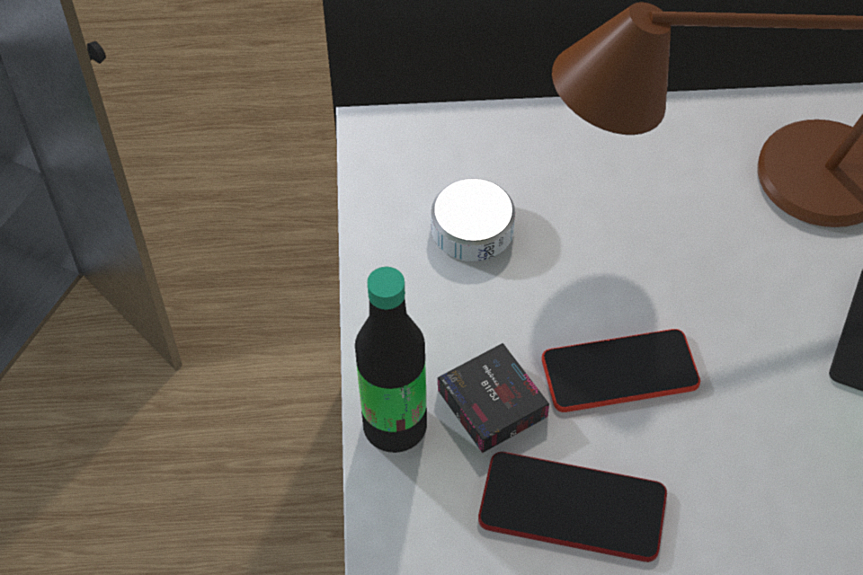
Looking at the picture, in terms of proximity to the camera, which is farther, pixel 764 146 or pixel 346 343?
pixel 764 146

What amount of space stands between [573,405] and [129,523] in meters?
0.951

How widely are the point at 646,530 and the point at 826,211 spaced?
1.334 feet

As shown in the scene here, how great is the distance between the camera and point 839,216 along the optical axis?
139.3cm

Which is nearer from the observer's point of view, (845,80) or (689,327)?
(689,327)

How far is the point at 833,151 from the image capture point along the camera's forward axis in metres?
1.441

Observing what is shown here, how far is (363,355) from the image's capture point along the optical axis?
3.775 feet

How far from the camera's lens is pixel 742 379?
1.304 m

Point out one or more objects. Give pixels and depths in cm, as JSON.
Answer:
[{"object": "phone", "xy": [619, 370], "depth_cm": 130.1}, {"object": "box", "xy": [493, 397], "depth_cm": 126.5}]

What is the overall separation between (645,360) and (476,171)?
288 mm

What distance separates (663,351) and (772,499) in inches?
6.83

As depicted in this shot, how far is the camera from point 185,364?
7.080 feet

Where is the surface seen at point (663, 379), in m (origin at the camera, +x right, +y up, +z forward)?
(0.219, -0.087, 1.295)

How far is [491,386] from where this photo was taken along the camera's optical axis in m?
1.272

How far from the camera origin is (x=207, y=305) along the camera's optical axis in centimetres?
222.1

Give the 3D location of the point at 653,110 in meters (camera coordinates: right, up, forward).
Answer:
(0.201, 0.160, 1.247)

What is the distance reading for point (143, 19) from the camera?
2598 mm

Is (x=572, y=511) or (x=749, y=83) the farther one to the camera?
(x=749, y=83)
